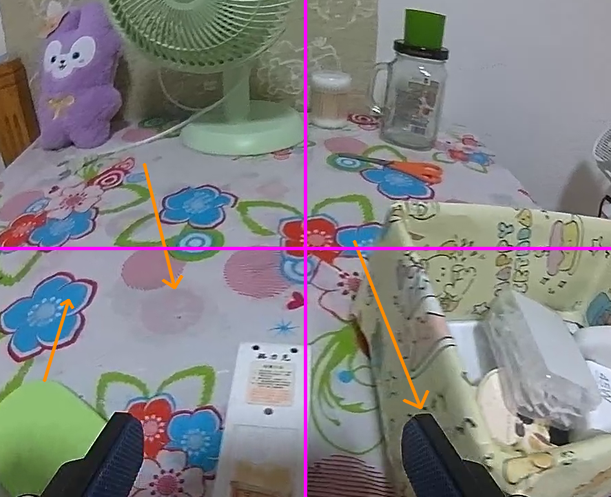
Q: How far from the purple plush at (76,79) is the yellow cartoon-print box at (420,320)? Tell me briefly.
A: Just about 55.3 centimeters.
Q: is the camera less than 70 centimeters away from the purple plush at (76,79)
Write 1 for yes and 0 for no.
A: 1
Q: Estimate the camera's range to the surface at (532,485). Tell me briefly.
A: 10.5 centimeters from the camera.
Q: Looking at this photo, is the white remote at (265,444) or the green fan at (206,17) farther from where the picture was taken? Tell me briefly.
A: The green fan sits farther back.
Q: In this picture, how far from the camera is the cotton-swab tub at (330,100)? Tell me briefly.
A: Roughly 57.4 centimeters from the viewpoint.
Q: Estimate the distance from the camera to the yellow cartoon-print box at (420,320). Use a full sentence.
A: The camera is 16.8 centimeters from the yellow cartoon-print box at (420,320).
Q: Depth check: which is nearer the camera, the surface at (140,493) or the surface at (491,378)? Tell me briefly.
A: That would be the surface at (140,493).
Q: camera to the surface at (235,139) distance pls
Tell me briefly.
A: Its depth is about 50.4 centimeters.
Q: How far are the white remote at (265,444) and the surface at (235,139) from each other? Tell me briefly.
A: Approximately 39.4 centimeters.
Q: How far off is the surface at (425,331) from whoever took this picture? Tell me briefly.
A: Depth: 16.1 centimeters.
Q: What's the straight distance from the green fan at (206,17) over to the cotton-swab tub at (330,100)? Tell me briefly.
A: I'd say 23.9 centimeters.
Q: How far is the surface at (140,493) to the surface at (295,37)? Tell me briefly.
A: Straight line: 61.3 centimeters.
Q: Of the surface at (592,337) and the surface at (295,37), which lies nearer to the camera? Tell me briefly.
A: That's the surface at (592,337).
